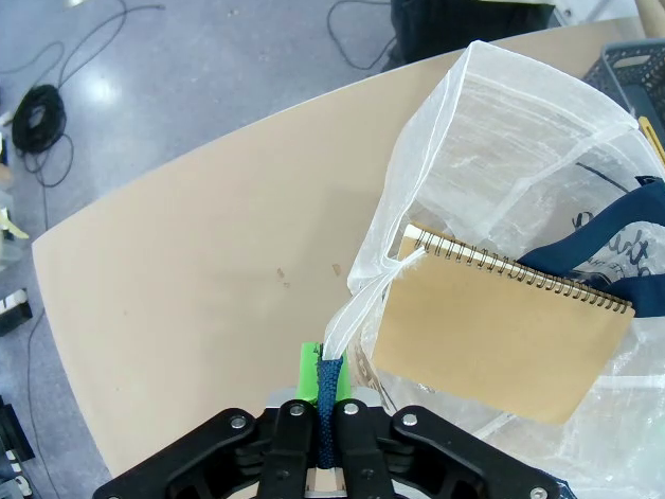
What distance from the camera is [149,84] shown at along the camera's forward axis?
1379mm

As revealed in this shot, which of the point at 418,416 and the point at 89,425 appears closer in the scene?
the point at 418,416

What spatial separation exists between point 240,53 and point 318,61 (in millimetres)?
317

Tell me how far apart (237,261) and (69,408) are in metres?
1.55

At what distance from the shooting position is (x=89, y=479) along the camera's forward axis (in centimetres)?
127.7

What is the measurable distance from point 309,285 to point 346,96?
8.45 inches

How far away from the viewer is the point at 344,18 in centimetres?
137.7

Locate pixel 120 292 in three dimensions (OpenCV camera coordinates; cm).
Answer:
(-24.4, 4.9, 39.4)

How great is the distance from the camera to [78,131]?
1377 mm

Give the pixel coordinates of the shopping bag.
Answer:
(504, 183)

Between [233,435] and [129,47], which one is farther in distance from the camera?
[129,47]

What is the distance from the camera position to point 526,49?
1.370 ft

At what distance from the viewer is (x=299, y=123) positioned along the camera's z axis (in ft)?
1.35

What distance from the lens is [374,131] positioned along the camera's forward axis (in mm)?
409

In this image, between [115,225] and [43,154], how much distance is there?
150.7 centimetres

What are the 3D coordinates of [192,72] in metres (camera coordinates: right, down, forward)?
(-0.564, -0.719, 1.375)

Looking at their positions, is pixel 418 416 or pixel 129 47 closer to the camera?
pixel 418 416

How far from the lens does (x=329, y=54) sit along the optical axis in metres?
1.36
